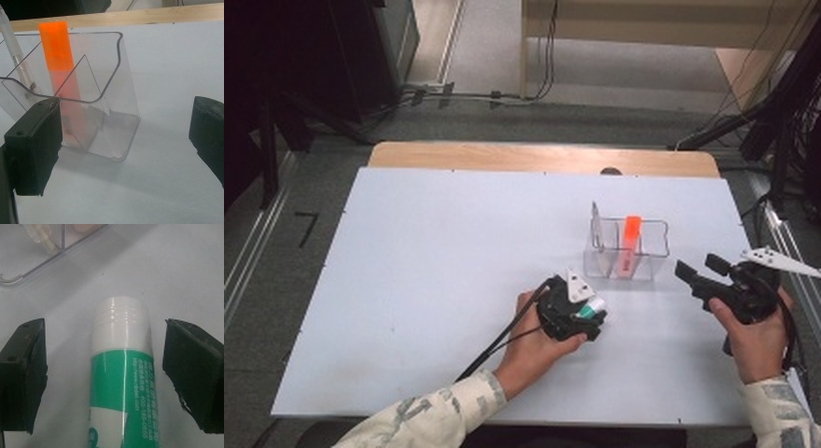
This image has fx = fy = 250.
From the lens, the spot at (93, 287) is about 13.9 cm away.
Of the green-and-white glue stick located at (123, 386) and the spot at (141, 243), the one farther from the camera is the spot at (141, 243).
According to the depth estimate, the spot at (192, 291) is 14.9 cm from the camera.
